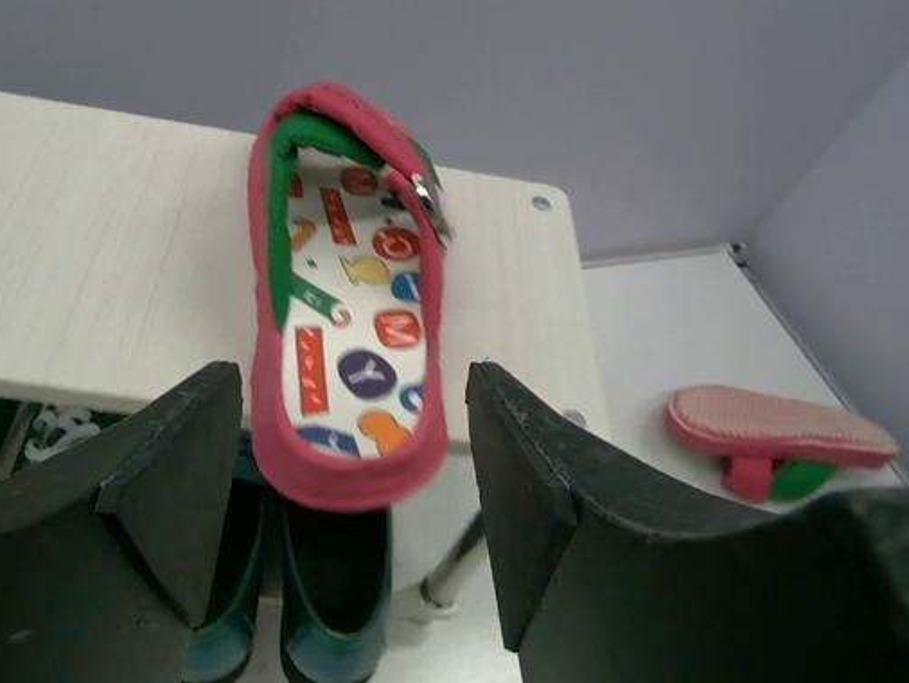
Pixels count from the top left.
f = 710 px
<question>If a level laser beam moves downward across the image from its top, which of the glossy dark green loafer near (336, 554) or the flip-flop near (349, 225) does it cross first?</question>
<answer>the flip-flop</answer>
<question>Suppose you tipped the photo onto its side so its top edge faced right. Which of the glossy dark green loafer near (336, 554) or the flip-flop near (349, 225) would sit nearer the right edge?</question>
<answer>the flip-flop</answer>
